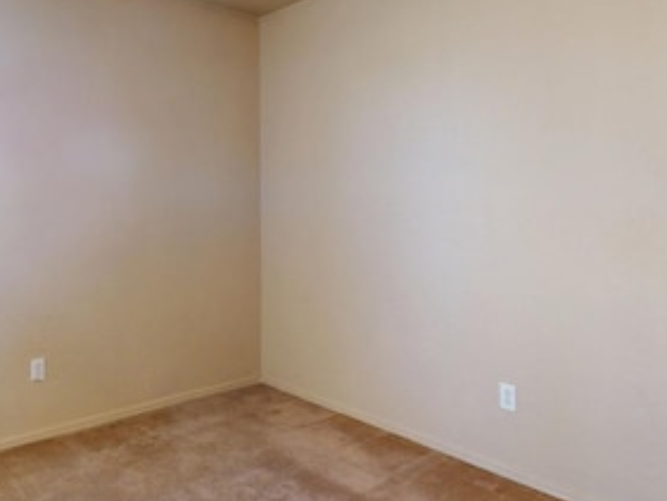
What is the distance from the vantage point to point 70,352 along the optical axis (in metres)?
3.07

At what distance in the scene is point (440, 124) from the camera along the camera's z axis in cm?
313

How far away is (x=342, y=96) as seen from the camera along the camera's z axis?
352 centimetres

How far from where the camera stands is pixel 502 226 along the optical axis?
2.99 meters

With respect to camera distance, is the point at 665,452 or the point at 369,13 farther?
the point at 369,13

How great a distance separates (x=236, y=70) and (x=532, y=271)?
2.20 metres

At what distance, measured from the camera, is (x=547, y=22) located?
109 inches

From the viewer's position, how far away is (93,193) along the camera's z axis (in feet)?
10.2

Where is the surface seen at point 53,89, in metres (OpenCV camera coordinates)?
(-1.51, -0.87, 2.86)

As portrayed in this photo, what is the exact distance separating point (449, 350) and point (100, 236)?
196 centimetres

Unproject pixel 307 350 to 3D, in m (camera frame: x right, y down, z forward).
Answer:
(-0.21, 0.62, 3.89)

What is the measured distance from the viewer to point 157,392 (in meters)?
3.54

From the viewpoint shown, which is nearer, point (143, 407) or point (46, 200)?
point (46, 200)

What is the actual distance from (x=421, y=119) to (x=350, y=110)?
0.48 meters

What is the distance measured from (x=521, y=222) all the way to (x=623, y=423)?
0.89 meters

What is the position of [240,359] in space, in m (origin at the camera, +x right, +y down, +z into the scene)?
(-0.67, 0.73, 4.04)

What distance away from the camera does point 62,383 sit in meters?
3.05

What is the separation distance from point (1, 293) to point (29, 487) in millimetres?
932

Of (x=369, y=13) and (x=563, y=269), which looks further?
(x=369, y=13)

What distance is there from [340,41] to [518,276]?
1.67m

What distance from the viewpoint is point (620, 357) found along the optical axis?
2.72 metres
